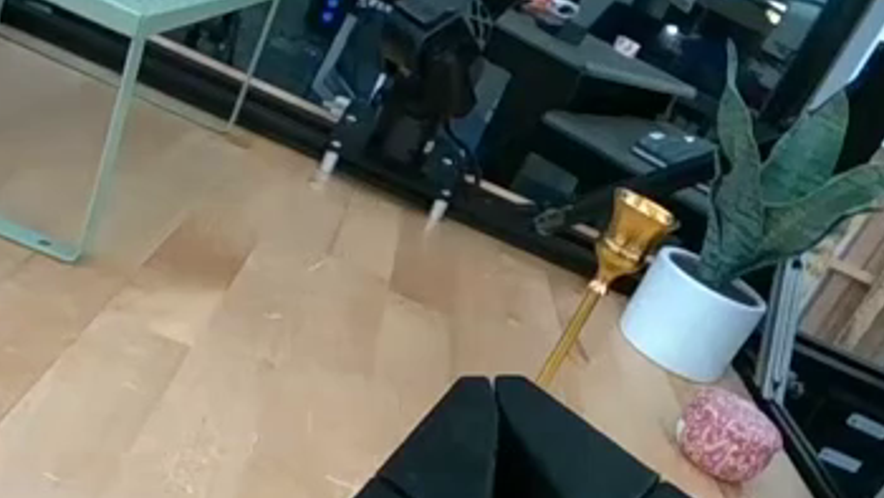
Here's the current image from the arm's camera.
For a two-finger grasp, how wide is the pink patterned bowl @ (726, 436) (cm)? 6.0 centimetres
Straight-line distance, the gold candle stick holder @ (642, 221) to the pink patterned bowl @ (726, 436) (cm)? 16.6 centimetres
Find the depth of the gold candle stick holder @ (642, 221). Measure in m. 0.450 metres
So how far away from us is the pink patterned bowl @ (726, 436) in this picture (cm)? 51.8 centimetres
